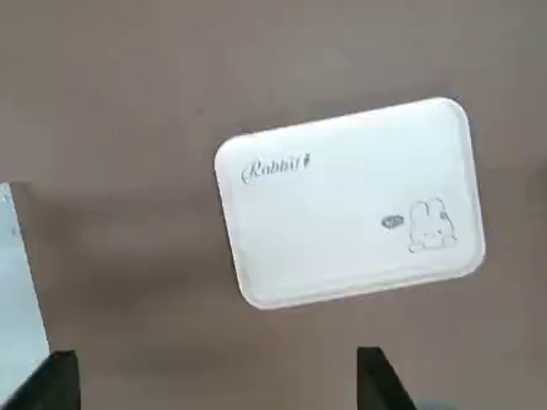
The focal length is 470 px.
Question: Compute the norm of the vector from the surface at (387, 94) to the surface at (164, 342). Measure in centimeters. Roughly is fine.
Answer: 42

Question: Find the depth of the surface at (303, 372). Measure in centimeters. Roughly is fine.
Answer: 63

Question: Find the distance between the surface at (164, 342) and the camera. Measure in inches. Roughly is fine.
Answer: 24

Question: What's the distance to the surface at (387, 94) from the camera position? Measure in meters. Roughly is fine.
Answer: 0.57

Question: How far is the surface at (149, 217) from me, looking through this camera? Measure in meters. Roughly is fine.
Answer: 0.59

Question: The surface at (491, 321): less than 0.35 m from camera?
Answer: no

